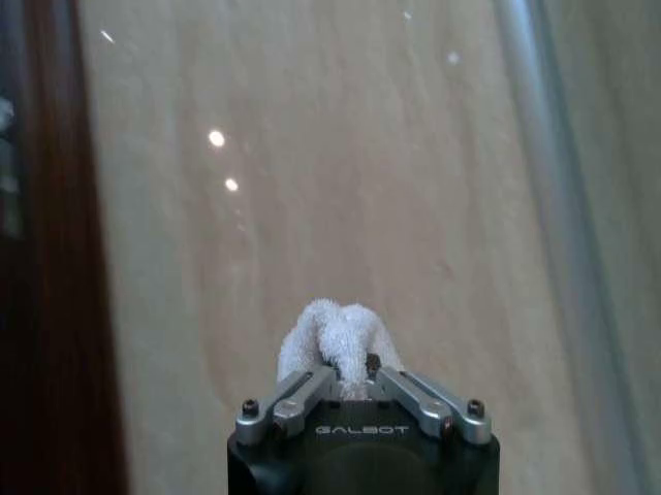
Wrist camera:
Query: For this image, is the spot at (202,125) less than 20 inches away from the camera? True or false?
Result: true
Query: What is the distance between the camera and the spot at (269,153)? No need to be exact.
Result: The camera is 14 inches from the spot at (269,153).
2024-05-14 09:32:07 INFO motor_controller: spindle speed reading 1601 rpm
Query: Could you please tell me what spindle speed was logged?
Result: The logged spindle speed was 1601 rpm.
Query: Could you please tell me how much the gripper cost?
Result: Sorry, I can't tell from the photo.
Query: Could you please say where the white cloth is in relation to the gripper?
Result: Between the gripper's jaws.
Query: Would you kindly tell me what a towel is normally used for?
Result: It is normally used for drying or wiping things.
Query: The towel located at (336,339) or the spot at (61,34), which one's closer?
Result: The towel located at (336,339), it seems.
